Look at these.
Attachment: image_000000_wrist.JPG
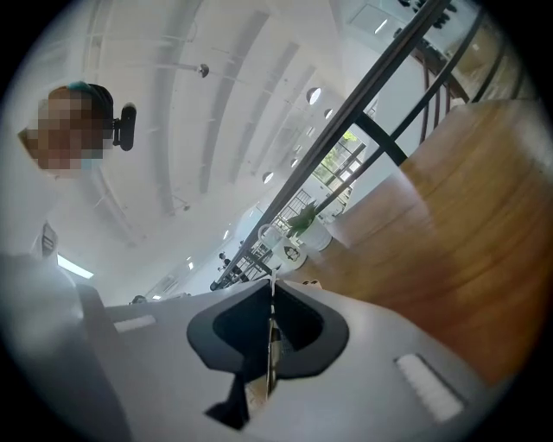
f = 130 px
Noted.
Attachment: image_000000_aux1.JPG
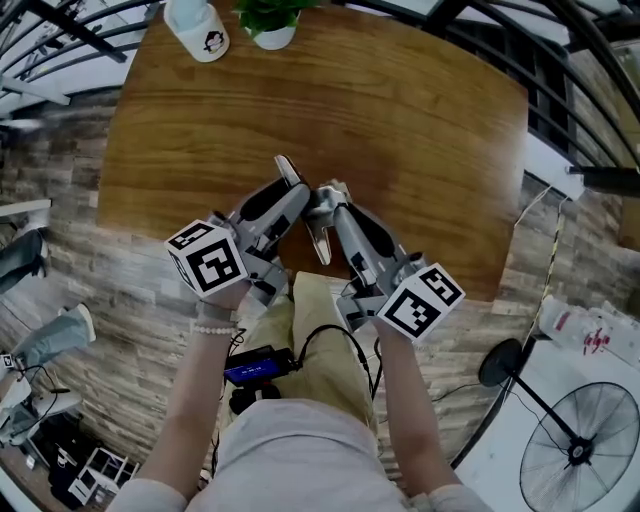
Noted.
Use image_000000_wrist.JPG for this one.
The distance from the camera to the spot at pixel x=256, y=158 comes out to 17.1 feet.
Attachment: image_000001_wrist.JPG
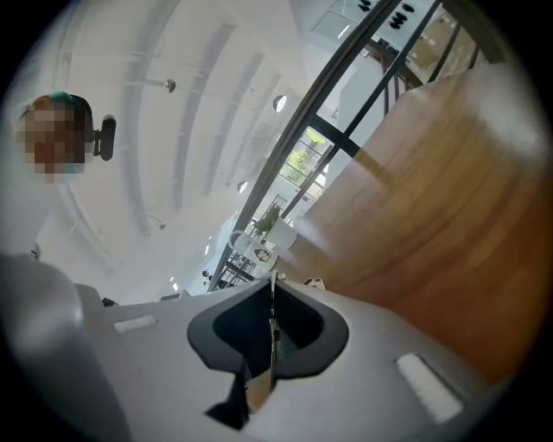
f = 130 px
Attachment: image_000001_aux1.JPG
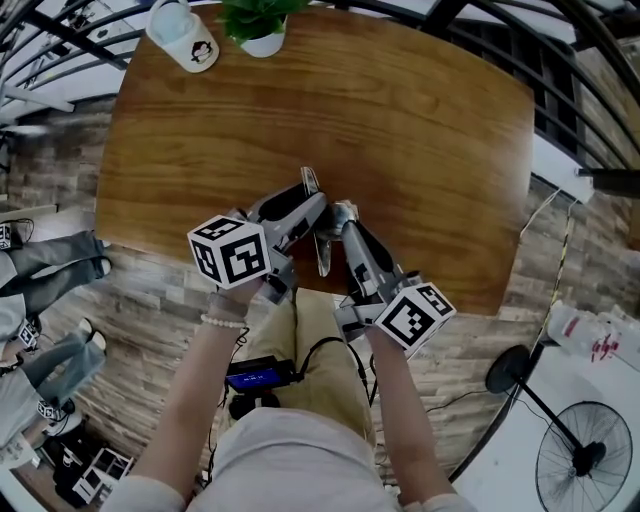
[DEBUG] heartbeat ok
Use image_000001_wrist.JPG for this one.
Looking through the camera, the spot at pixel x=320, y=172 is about 2.0 feet away.
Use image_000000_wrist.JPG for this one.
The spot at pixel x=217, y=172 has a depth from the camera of 13.9 feet.
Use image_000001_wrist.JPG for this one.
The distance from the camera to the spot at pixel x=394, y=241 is 0.4 feet.
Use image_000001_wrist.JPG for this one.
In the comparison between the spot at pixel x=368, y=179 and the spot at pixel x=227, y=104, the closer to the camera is the spot at pixel x=368, y=179.
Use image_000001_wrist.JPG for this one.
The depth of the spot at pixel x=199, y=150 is 11.0 feet.
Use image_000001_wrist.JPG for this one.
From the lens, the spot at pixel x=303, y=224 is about 1.6 feet away.
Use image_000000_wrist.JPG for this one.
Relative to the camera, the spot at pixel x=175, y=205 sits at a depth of 11.6 feet.
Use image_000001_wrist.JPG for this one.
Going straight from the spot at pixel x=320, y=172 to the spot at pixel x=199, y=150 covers 13.4 feet.
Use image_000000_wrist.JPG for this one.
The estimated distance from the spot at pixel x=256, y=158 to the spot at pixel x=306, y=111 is 9.4 feet.
